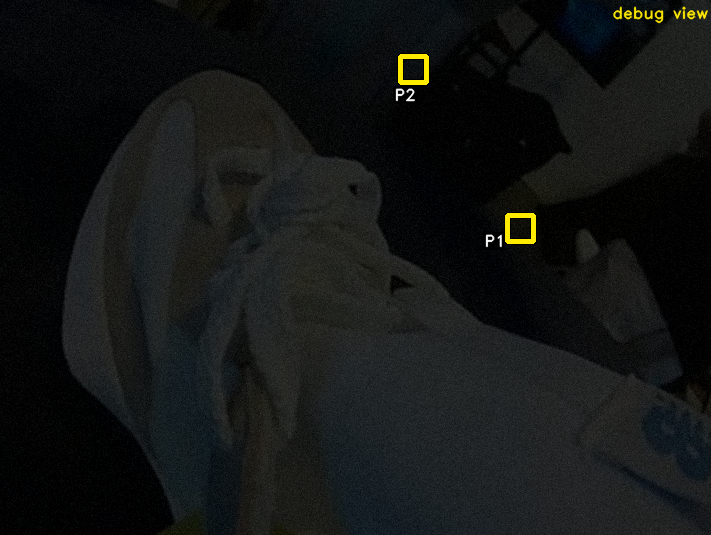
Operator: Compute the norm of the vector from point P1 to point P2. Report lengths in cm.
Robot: Approx. 200.5 cm.
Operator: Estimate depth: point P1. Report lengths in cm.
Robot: Approx. 259.0 cm.
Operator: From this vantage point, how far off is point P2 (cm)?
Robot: Approx. 78.9 cm.
